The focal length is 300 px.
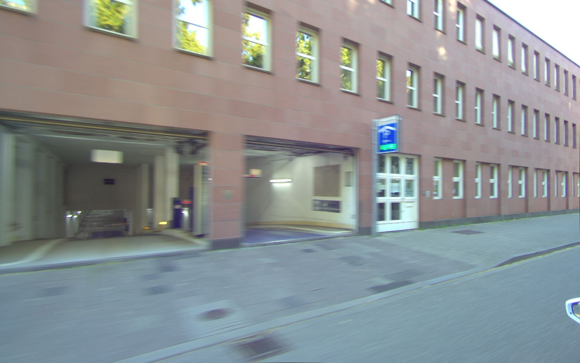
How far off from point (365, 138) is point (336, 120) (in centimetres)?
123

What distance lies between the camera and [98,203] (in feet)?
75.6

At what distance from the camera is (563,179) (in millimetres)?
18705

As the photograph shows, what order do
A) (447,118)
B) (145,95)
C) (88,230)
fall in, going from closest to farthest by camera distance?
(145,95)
(447,118)
(88,230)

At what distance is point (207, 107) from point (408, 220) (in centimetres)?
769

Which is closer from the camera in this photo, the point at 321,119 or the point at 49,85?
the point at 49,85

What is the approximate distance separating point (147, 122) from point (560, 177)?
2368cm

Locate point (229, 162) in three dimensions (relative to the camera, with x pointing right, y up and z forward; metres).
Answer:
(-1.41, 0.45, 6.68)

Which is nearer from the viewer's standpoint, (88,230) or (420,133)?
(420,133)

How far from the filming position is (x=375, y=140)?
28.5ft

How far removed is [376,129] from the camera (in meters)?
8.70

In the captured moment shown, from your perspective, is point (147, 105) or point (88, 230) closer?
point (147, 105)

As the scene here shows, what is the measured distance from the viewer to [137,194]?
21841 mm

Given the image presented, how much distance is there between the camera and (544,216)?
14838mm

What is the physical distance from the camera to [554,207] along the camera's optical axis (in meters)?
17.6

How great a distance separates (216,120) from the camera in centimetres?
648

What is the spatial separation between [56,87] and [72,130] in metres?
3.83

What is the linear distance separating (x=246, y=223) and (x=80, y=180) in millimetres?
16468

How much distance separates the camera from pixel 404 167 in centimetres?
1061

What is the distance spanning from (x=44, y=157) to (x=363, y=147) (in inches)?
492

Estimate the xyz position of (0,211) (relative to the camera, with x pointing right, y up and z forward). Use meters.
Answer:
(-6.73, -0.61, 6.87)

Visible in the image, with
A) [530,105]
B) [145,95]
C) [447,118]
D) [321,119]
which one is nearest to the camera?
[145,95]

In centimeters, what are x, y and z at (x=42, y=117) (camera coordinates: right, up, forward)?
(-477, 122, 568)
